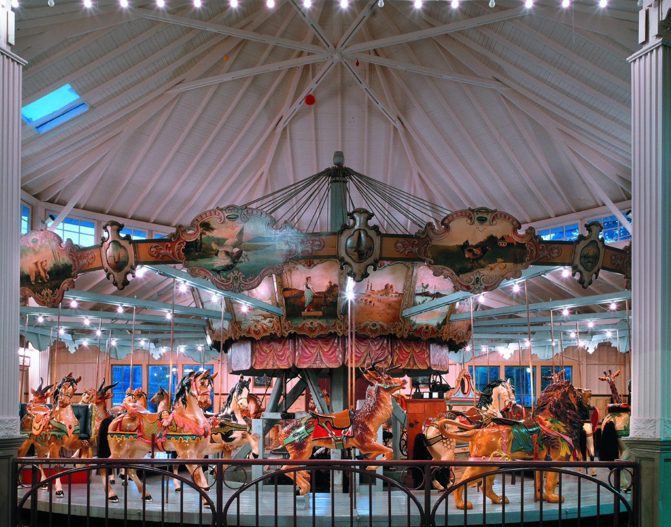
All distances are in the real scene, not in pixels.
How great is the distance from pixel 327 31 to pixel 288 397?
26.9 ft

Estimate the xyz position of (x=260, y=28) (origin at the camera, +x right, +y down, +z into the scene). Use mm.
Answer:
(-1679, -5236, 16611)

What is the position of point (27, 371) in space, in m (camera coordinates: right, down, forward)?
(-9.55, 3.36, 22.99)

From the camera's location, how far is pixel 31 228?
62.2ft

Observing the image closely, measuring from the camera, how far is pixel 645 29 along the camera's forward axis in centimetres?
755

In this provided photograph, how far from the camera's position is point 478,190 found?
19876 millimetres

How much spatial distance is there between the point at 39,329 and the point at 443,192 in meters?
11.0

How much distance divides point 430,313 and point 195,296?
6377 millimetres

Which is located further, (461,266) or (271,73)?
(271,73)

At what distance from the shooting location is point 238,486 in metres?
13.4

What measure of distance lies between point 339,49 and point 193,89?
3658 millimetres

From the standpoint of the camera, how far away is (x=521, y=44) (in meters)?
15.2

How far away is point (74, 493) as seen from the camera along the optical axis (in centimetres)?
1171

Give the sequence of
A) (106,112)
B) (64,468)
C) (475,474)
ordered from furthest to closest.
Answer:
(106,112)
(64,468)
(475,474)

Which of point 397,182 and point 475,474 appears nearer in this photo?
point 475,474

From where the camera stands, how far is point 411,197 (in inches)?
576

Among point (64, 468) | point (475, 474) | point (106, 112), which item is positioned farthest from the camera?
point (106, 112)

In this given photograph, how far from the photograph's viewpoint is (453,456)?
10.4 m

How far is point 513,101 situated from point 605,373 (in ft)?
20.5

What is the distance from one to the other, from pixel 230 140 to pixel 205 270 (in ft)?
31.4

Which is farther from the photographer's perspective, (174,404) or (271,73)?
(271,73)

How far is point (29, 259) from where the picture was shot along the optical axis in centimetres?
1106

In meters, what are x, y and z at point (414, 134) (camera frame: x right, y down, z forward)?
(2.01, -3.26, 18.96)
